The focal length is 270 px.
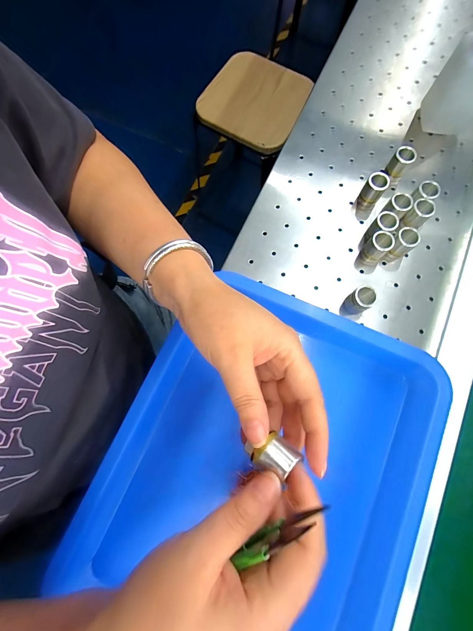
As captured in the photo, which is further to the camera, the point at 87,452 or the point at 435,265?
the point at 435,265

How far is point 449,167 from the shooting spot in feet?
1.095

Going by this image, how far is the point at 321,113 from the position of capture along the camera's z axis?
1.174 ft

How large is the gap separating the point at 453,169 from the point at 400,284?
170mm

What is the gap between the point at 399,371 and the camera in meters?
0.262

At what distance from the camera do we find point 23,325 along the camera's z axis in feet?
0.567

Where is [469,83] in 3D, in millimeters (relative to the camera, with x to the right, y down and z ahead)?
(247, -245, 289)

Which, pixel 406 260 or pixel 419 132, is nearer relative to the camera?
pixel 406 260

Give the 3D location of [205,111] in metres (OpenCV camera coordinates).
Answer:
(-0.090, -0.601, 0.804)

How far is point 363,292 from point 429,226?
13.4 cm

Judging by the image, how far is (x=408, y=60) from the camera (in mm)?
374

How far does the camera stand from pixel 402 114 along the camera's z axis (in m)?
0.354

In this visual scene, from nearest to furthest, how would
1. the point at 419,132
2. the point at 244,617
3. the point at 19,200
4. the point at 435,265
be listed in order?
the point at 244,617
the point at 19,200
the point at 435,265
the point at 419,132

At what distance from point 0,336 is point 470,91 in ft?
1.600

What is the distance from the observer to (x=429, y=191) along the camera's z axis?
0.966ft

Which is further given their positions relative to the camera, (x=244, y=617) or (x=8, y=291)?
(x=8, y=291)

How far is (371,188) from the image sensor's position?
11.81 inches

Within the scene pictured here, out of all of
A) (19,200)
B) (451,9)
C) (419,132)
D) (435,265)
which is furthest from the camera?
(451,9)

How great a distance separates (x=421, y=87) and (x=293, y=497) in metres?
0.502

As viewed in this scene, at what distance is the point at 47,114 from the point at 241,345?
228 mm

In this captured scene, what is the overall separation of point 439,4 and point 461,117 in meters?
0.232

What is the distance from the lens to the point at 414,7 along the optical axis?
39.3cm

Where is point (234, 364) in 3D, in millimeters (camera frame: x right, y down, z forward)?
(-1, 30, 166)
